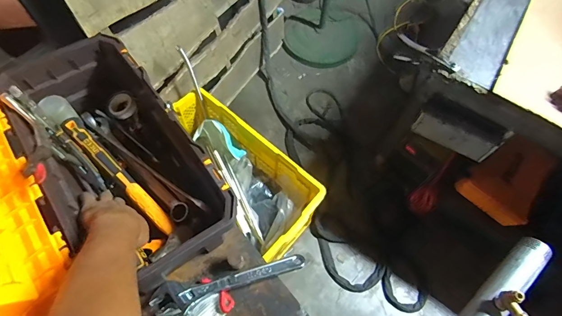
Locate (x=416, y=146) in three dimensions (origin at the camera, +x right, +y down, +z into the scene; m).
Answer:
(0.461, -0.038, 1.151)

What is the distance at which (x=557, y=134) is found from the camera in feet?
2.666

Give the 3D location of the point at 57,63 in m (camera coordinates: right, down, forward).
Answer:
(-0.395, -0.166, 0.595)

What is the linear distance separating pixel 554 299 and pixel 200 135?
1517mm

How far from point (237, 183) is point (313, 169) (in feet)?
1.296

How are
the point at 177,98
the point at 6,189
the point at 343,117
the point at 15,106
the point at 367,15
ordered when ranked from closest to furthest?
1. the point at 6,189
2. the point at 15,106
3. the point at 177,98
4. the point at 343,117
5. the point at 367,15

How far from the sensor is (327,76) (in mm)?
1821

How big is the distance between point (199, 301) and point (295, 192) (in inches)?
31.84

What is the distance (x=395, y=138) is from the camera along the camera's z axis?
3.829 ft

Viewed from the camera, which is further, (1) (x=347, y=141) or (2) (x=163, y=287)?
(1) (x=347, y=141)

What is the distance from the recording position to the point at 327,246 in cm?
136.2

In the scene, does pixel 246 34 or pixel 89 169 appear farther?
pixel 246 34

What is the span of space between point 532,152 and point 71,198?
4.464ft

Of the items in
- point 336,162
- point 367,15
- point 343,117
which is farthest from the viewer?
point 367,15

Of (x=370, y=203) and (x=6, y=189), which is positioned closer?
(x=6, y=189)

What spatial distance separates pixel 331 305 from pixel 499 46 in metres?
1.014

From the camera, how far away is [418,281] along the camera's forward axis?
1.411 m

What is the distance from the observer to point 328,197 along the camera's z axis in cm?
145.6

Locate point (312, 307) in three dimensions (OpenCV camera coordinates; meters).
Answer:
(0.118, 0.556, 1.254)

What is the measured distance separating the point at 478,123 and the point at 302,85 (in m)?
0.996

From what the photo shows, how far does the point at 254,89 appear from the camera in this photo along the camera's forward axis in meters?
1.722

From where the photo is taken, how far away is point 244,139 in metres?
1.308

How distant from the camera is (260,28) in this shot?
159.2 centimetres
